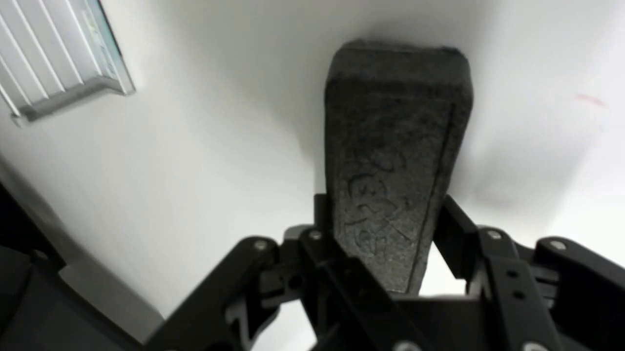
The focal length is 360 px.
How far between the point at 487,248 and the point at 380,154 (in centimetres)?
4.8

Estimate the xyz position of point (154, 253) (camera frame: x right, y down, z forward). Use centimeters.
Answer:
(-24.9, 11.9, 55.2)

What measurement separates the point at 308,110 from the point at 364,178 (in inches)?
2.72

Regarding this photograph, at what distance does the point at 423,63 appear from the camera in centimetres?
13.1

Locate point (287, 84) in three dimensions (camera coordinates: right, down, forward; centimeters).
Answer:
(-1.5, -5.0, 19.3)

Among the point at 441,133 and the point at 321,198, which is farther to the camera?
the point at 321,198

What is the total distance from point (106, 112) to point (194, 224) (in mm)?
140

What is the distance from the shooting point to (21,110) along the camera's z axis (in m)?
0.242

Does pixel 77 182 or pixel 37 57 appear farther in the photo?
pixel 77 182

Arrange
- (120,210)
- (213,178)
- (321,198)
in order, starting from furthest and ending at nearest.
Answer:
(120,210)
(213,178)
(321,198)

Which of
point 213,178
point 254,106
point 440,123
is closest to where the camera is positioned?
point 440,123

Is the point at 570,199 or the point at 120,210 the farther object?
the point at 120,210

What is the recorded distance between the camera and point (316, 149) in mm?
211

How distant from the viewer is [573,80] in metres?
0.122

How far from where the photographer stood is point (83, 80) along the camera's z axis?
26.8 cm

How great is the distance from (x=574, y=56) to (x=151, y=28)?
0.228m

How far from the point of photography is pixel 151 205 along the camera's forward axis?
0.426m

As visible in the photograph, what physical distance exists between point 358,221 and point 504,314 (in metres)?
0.078

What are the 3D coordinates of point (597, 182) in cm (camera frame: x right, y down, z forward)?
(10.8, 0.2, 13.8)

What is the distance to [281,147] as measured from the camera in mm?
226

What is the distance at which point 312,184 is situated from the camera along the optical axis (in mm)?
231

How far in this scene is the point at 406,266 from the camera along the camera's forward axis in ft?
0.534

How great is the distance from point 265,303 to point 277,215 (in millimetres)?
161
